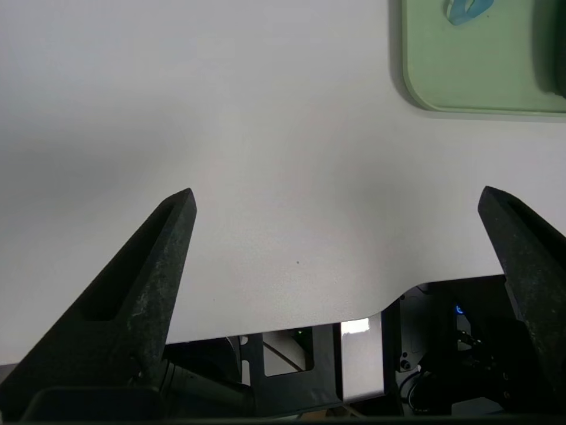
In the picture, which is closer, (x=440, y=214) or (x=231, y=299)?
(x=231, y=299)

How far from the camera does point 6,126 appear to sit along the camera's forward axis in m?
0.25

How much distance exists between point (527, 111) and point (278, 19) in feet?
0.77

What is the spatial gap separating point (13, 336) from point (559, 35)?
1.599 feet

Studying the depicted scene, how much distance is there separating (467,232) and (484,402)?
0.26 meters

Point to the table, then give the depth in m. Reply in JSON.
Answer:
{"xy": [168, 118], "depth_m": 0.270}

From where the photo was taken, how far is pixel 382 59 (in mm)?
299

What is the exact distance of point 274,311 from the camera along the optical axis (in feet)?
0.96

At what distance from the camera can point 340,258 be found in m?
0.30

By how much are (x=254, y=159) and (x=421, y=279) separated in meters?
0.17

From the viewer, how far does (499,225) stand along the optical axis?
10.7cm

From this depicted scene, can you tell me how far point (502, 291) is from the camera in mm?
427

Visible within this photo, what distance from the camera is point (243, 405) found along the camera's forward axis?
266 millimetres

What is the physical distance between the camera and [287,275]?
293mm

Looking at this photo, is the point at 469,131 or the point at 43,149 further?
the point at 469,131

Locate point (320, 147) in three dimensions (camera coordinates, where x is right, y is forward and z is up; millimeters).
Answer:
(30, 293, 50)

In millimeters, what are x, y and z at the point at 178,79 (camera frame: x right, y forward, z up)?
(-72, 270, 93)
